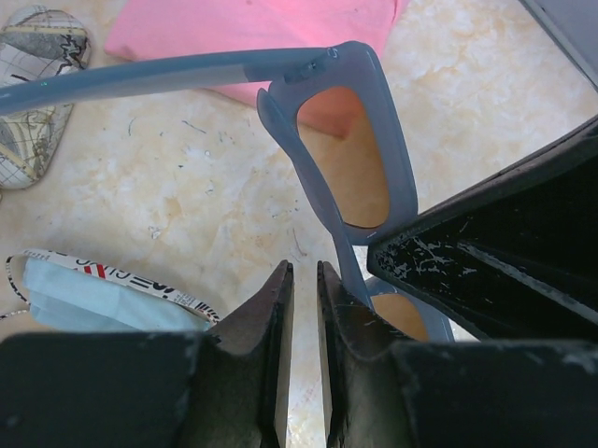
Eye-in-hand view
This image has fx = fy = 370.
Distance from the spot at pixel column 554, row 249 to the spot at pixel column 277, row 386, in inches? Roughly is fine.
3

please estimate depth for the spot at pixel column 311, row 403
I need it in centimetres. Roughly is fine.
30

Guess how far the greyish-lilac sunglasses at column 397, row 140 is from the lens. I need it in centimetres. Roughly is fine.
11

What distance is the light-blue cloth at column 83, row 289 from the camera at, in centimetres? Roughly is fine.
26

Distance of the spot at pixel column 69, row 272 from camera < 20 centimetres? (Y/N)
N

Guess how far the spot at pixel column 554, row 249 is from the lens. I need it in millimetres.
85

